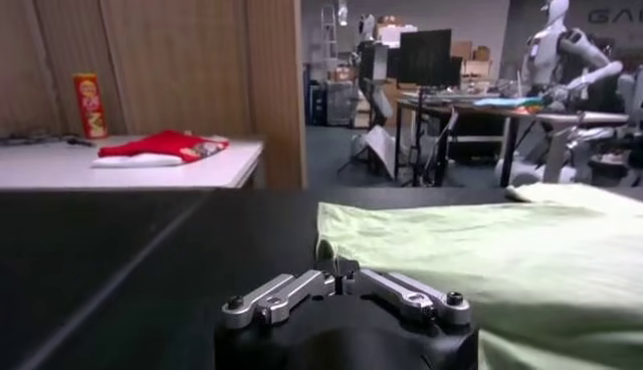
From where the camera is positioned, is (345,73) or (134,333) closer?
(134,333)

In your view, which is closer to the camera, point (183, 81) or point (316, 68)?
point (183, 81)

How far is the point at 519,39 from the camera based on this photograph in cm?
683.0

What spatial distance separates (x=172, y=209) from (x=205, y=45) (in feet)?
3.166

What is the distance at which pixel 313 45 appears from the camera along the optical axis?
721.4 cm

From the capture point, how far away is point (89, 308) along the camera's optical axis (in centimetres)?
29.5

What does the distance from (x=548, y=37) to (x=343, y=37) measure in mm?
5269

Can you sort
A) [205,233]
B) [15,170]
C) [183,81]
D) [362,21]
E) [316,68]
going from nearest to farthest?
[205,233] < [15,170] < [183,81] < [362,21] < [316,68]

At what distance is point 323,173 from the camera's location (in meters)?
3.487

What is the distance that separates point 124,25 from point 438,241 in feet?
4.288

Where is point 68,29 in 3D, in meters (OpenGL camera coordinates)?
(-1.011, 0.624, -1.307)

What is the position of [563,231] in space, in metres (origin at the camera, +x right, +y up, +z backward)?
(0.299, -0.056, -0.404)

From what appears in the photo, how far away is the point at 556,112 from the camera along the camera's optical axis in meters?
1.566

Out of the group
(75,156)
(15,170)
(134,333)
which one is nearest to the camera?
(134,333)

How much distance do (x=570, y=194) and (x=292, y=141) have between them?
72.5cm

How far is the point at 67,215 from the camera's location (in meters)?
0.500

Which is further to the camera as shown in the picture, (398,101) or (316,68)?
(316,68)

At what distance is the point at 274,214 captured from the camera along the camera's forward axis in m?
0.492

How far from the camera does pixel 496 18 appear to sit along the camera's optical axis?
652.4cm

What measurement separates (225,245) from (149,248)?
0.091 meters

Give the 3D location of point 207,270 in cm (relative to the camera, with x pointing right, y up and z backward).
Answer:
(-12.2, -9.1, -35.2)

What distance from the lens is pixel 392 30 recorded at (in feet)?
21.203

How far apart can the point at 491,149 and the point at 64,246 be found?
4.187 m
